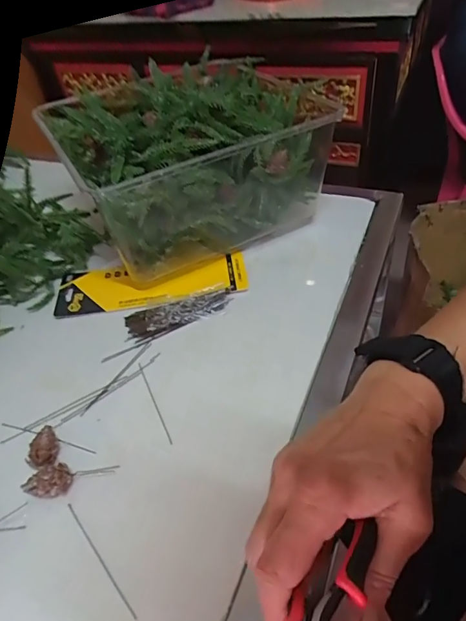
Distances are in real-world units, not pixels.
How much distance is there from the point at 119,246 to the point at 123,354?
0.117m

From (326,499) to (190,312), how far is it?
295mm

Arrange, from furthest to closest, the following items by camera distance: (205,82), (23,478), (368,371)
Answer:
(205,82)
(23,478)
(368,371)

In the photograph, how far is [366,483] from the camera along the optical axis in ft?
0.729

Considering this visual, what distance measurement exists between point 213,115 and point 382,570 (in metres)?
0.429

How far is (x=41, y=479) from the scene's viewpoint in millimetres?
344

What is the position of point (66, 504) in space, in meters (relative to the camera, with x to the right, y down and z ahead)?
(-0.128, 0.149, 0.349)

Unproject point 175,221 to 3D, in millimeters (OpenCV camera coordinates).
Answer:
(-63, -97, 497)

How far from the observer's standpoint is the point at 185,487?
0.354m

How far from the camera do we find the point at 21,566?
12.57 inches

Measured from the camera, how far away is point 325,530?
218 millimetres

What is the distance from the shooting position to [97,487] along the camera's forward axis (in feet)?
1.168

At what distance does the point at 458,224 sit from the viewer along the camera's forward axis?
1.164m

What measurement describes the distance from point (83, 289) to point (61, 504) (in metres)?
0.259

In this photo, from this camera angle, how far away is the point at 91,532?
1.091 ft

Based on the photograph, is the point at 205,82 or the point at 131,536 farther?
the point at 205,82

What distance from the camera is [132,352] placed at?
1.510ft

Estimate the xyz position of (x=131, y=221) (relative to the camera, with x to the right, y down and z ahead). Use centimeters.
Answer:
(-10.6, -9.2, 47.1)

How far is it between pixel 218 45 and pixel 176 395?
87.8 centimetres

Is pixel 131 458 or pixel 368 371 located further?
pixel 131 458

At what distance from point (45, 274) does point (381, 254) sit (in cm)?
41.0

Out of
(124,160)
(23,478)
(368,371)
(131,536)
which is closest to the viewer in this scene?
(368,371)

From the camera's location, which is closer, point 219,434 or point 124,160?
point 219,434
